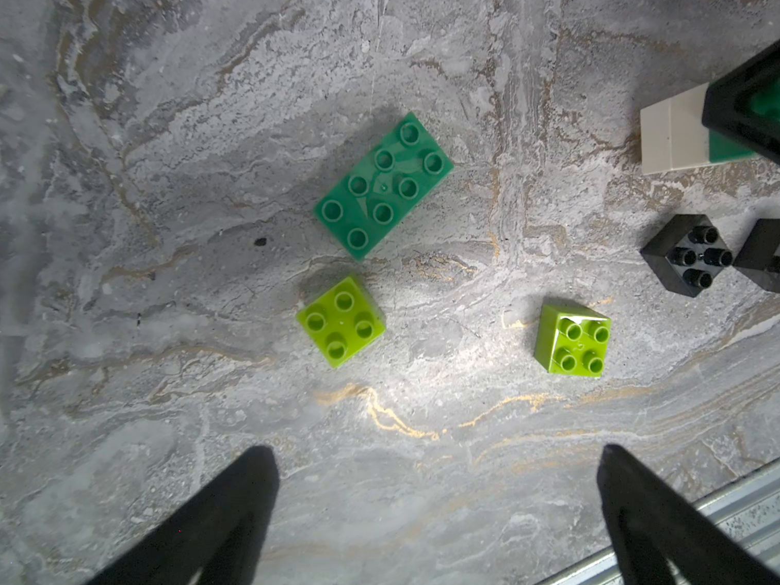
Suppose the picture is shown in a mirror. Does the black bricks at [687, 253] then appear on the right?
no

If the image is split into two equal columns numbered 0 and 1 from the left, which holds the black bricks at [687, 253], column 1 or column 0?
column 1

